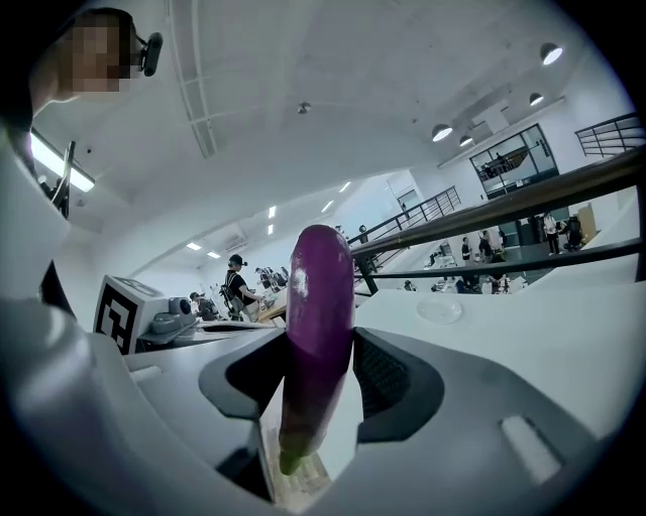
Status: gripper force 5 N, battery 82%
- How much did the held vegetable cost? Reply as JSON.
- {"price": null, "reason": "can't tell from the photo"}
- How far apart are the spot at (362, 158) and the spot at (451, 330) in real space, point to point? Answer in a sentence.
- The segment joining the spot at (362, 158) and the spot at (451, 330) has a length of 361 cm.
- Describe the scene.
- A gripper holds a shiny eggplant upright in a large, bright white room. Black railings run along the right, and several people are standing or working in the background. A person with a blurred face is close to the camera at the upper left.
- Based on this photo, what's the distance between the eggplant located at (319, 321) and the spot at (361, 116)? Answer in a sentence.
- Measured in 3D, the distance from the eggplant located at (319, 321) to the spot at (361, 116) is 414 cm.
- What distance is the spot at (404, 141) from the camera at? Answer in a sentence.
- The spot at (404, 141) lies at roughly 336 cm from the camera.
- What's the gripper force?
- It's 5 N.
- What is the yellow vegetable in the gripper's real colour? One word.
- Purple
